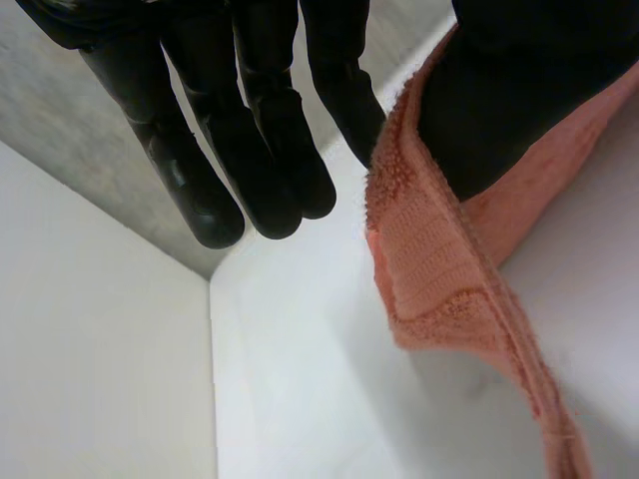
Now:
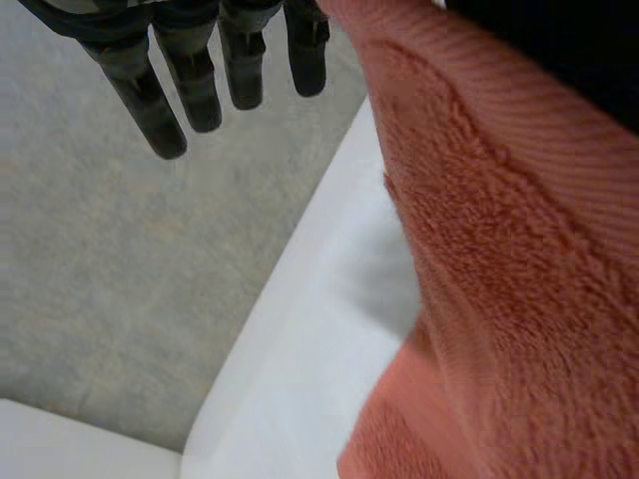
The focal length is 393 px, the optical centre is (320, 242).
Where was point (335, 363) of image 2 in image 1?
[338, 238]
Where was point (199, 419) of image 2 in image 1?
[224, 262]
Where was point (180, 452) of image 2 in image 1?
[208, 281]
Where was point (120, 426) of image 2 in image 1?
[172, 253]
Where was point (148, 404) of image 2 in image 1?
[192, 245]
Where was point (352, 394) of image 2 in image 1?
[345, 251]
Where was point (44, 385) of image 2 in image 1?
[131, 214]
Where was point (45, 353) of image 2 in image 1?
[136, 193]
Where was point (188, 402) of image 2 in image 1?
[218, 250]
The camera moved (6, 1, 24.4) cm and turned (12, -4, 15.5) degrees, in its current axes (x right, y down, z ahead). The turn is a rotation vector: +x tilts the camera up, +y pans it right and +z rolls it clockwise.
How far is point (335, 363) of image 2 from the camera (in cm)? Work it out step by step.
Same point in image 1: (338, 238)
Lens distortion: small
Corrected for the turn = (338, 238) rotated by (-12, 4, -15.5) degrees = (375, 312)
Disparity in y = 312 - 363 = -51 px
Pixels from centre = 312 - 242 = 70 px
Depth = (focal length * move down - pixels from centre * move ahead) / disparity = (393 * 1 - 70 * 24.4) / (-51) = (393 - 1708) / (-51) = -1315 / (-51) = 25.8 cm
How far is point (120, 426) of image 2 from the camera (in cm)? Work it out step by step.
Same point in image 1: (172, 253)
Lens distortion: small
Corrected for the turn = (172, 253) rotated by (-12, 4, -15.5) degrees = (217, 372)
Disparity in x = 217 - 120 = 97 px
Pixels from centre = 217 - 320 = -103 px
Depth = (focal length * move right - pixels from centre * move ahead) / disparity = (393 * 6 - (-103) * 24.4) / 97 = (2358 - (-2513.2)) / 97 = 4871.2 / 97 = 50.2 cm
